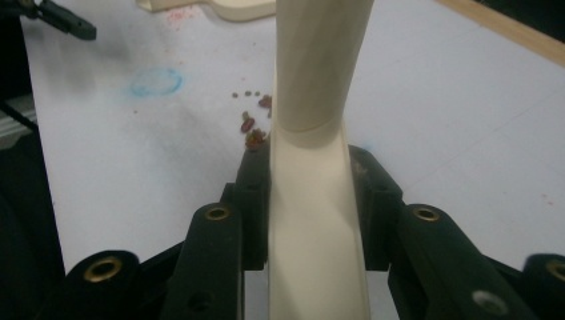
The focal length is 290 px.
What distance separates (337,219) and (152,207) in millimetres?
162

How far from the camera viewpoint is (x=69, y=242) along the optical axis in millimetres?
189

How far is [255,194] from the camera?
0.261 ft

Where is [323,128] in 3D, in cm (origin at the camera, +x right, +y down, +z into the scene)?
(1.4, -1.1, 10.0)

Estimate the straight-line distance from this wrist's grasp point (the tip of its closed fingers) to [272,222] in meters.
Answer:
0.03

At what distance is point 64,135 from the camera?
24.3 cm

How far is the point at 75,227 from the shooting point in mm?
195

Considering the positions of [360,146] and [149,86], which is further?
[149,86]

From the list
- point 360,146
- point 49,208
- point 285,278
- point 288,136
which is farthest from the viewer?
point 49,208

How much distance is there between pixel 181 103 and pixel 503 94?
1.039 ft

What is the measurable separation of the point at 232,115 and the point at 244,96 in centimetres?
2.7

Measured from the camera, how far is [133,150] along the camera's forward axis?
0.23m

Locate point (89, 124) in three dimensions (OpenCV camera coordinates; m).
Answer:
(-0.167, -0.032, 0.250)

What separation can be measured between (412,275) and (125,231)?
0.19 metres

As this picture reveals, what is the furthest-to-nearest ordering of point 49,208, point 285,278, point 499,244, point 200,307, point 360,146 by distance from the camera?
point 49,208 → point 360,146 → point 499,244 → point 285,278 → point 200,307

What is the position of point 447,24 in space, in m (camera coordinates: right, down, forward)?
(0.213, -0.175, 0.368)

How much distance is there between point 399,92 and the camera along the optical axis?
28.5cm

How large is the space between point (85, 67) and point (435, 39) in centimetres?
39.4

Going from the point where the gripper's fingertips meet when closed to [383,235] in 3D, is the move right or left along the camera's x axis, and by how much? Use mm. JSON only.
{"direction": "right", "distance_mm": 20}

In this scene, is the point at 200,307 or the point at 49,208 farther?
the point at 49,208

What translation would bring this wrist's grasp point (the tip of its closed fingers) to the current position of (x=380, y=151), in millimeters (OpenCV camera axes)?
(73, -16, 128)

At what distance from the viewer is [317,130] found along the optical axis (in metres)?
0.10

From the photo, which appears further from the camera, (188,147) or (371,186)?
(188,147)

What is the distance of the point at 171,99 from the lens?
0.889 ft

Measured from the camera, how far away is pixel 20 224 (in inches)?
9.94

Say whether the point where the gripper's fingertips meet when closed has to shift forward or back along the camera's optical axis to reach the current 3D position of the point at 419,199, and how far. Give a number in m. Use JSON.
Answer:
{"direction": "forward", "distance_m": 0.102}

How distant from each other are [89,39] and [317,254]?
28.8 centimetres
